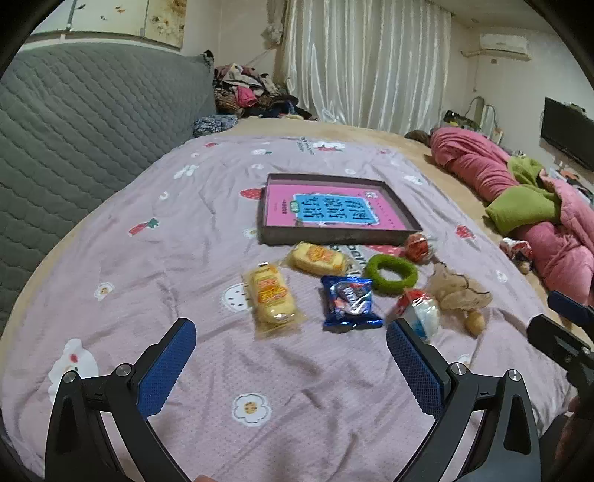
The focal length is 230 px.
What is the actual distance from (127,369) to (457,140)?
47.81 inches

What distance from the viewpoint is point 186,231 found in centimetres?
38.0

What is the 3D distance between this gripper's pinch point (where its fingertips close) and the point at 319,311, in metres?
0.152

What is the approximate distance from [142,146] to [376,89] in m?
2.673

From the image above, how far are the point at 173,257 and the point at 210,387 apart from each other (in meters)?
0.213

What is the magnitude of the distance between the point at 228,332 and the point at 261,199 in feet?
1.091

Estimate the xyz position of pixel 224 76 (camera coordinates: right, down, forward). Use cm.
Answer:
(-60.7, -156.1, 150.3)

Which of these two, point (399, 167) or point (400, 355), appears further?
point (399, 167)

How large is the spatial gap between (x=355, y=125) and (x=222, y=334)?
2849 millimetres

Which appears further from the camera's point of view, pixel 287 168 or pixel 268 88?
pixel 268 88

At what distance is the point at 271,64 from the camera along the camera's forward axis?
1.965 metres

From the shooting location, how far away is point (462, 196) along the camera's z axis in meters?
0.660

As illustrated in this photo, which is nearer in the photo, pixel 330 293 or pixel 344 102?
pixel 330 293

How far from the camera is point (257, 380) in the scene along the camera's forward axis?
7.90 inches

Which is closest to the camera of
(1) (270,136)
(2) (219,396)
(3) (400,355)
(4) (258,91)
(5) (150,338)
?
(3) (400,355)

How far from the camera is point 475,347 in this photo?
0.220 meters

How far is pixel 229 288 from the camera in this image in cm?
29.2

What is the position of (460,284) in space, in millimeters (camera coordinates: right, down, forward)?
(229, 42, 251)

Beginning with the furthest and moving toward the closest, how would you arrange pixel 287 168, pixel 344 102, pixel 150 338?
pixel 344 102 → pixel 287 168 → pixel 150 338

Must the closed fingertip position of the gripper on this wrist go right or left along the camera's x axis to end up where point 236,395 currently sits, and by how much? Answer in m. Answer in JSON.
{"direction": "left", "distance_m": 0.055}

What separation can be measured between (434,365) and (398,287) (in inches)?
9.36

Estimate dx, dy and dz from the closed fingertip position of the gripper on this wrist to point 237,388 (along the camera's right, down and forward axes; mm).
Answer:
(-55, 97, 62)

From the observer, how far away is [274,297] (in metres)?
0.258

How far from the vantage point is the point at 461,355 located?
212 millimetres

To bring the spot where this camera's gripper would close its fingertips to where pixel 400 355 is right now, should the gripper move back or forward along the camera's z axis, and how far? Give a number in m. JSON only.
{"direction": "back", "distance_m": 0.037}

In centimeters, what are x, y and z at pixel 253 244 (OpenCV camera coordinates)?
(-6.6, -1.5, 37.3)

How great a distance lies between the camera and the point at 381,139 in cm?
122.4
